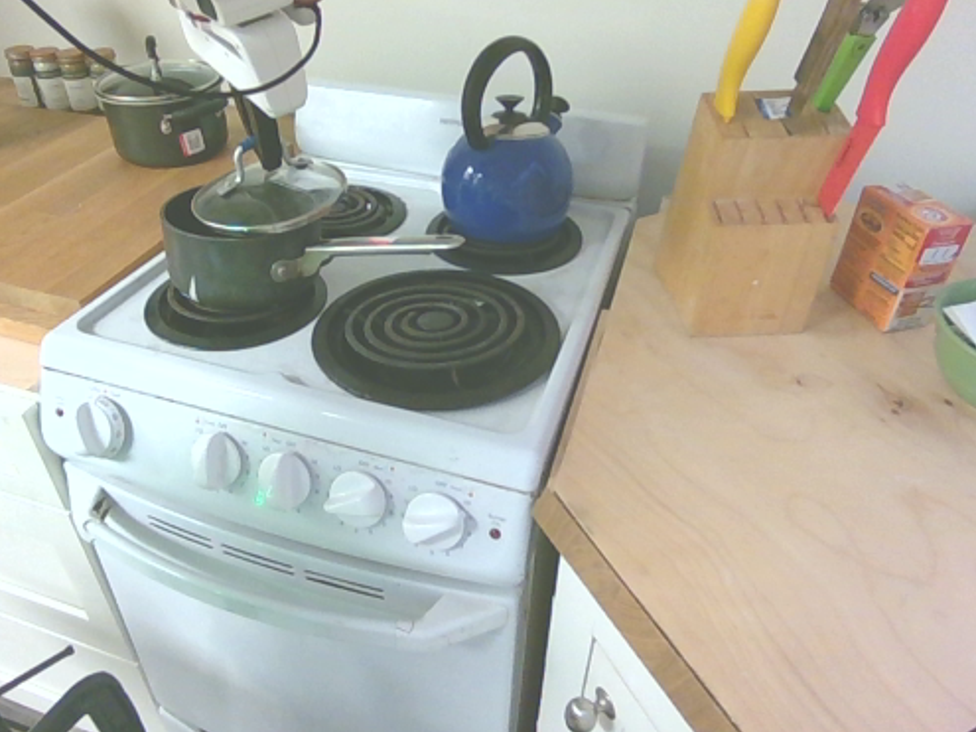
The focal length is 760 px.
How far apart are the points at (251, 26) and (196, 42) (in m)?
0.156
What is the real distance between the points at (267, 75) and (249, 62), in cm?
1.7
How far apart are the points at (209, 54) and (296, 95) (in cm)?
13.1
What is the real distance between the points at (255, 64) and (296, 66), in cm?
3.4
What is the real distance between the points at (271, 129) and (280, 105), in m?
0.106
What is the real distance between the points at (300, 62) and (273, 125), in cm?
11.8
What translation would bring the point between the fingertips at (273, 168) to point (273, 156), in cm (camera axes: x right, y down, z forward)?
0.4, -0.8, -1.8
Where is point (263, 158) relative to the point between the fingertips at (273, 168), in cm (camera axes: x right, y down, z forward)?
-0.5, -0.5, -2.3
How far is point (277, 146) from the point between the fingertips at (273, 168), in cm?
3.0
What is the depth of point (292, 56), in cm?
60.5
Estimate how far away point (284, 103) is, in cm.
61.9
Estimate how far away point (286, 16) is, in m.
0.598
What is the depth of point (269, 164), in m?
0.746
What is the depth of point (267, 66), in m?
0.597
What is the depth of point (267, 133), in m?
0.720
